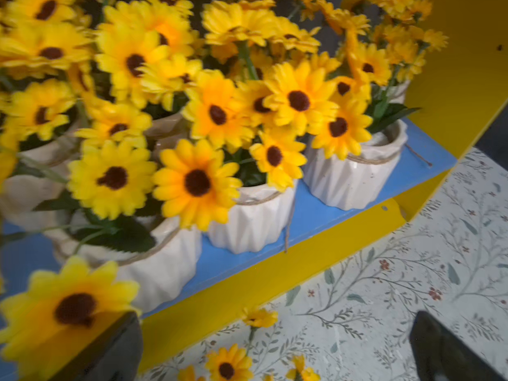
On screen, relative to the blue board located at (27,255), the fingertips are lower.
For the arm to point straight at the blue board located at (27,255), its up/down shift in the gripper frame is 6.8 cm down.
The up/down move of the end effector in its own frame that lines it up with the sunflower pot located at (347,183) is 4.1 cm down.
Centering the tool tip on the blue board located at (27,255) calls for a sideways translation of 19.6 cm left.
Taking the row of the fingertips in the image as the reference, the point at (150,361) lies below it.
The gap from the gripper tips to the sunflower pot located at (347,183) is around 18.2 cm.
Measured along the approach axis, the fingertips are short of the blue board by 10.4 cm.
